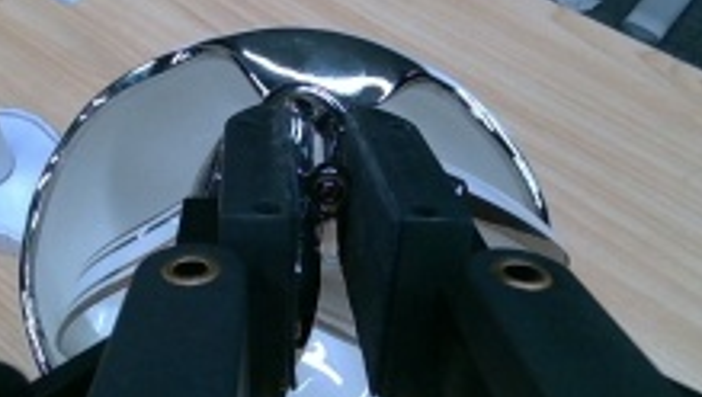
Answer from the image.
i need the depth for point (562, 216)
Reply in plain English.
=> About 0.298 m from the camera.
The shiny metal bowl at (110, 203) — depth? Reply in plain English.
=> I'd say 0.181 m.
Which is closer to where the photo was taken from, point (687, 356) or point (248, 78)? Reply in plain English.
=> Pretty sure it's point (248, 78).
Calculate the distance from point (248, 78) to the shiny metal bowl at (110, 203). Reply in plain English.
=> My estimate is 0.051 m.
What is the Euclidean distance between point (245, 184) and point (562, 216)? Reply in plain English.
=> 0.234 m
